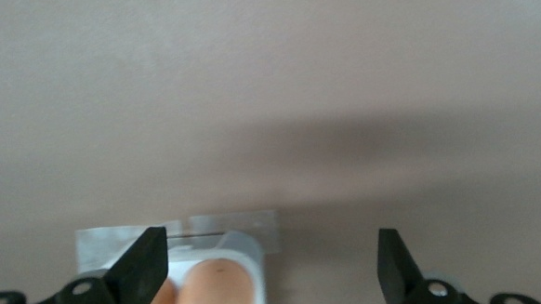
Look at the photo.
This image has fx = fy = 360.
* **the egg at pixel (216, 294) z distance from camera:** 19.1cm
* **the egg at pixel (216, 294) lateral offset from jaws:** left by 3.4cm
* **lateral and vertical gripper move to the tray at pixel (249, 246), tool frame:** left by 2.0cm, then down by 3.7cm
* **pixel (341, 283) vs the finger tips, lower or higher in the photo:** lower
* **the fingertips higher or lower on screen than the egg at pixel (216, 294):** higher
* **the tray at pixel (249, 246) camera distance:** 22.7cm
